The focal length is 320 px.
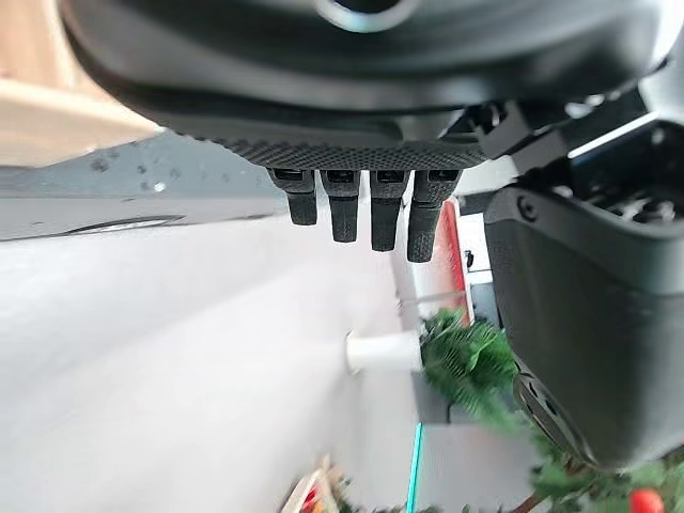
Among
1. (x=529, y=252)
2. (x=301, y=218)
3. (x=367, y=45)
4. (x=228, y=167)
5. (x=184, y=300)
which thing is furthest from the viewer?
(x=184, y=300)

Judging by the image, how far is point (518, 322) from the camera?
0.08 meters

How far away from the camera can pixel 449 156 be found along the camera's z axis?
7.8 centimetres

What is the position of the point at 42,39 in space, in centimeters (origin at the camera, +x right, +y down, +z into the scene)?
(-20.8, -15.1, 20.9)

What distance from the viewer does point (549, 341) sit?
0.07 m

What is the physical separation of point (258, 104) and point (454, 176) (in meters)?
0.08

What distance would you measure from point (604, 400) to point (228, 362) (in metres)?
1.08

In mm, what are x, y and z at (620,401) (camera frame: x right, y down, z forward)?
(49, 25, 60)

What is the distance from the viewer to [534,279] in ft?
0.22

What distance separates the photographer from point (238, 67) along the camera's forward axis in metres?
0.05

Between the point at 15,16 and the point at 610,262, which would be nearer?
the point at 610,262

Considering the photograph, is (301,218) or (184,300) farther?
(184,300)

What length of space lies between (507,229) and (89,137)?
10.57 inches

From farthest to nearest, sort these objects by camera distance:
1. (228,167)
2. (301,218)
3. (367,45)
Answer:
(228,167) > (301,218) > (367,45)

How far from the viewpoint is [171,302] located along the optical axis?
0.86m

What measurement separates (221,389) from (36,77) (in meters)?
0.92

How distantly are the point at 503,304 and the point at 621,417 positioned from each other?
31 millimetres

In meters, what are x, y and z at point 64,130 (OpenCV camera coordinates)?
(-0.187, -0.087, 0.206)

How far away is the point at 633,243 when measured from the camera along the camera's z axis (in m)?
0.05

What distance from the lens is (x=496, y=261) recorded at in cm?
7.7

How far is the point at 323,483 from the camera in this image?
1.31 meters

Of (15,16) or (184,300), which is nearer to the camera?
(15,16)

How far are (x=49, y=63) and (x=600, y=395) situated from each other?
1.078 ft
